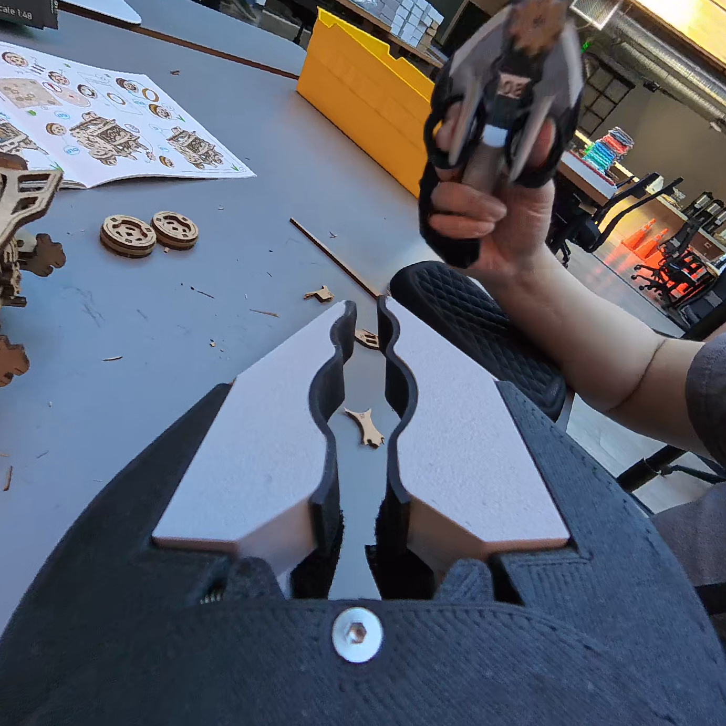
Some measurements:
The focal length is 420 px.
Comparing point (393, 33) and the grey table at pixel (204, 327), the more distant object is point (393, 33).
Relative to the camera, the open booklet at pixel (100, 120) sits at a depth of 28.3 centimeters.
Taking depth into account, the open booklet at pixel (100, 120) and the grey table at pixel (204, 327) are 18.5 centimeters apart.
